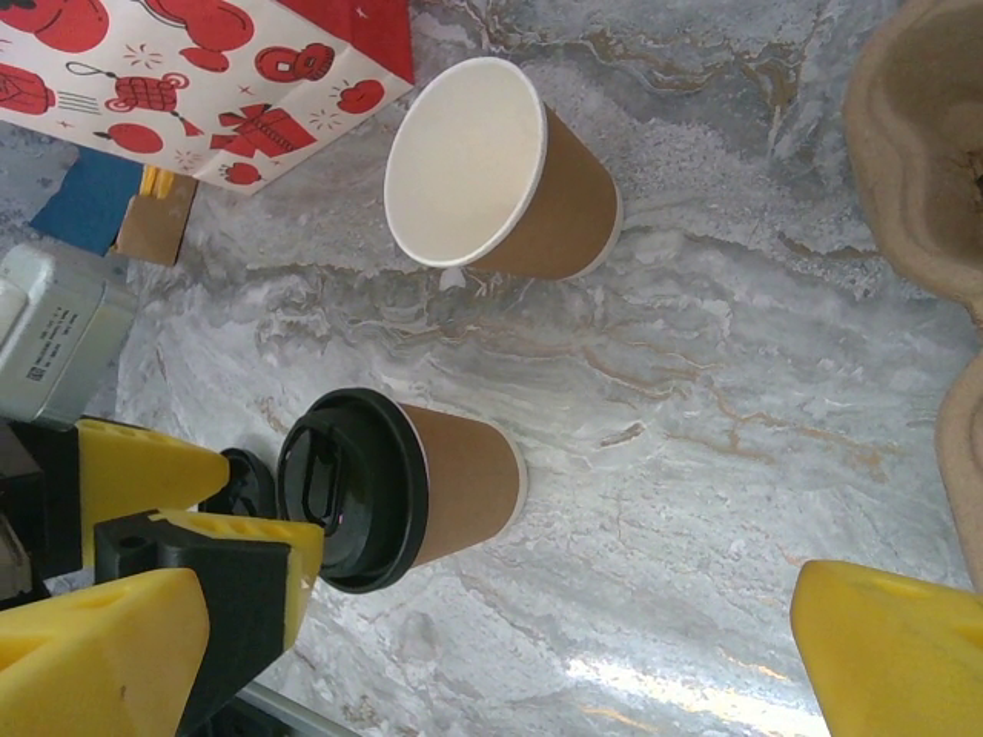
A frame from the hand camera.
If I slice the image with a vertical cut through the gripper, which piece, left or right, would not contain the moulded-pulp cup carrier seen at (922, 154)?
(A) left
(B) right
(A) left
Which direction, right or left in the image, do you nudge the moulded-pulp cup carrier seen at (922, 154) to move it nearer the takeout coffee seen at (453, 492)?
(A) left
(B) right
(A) left
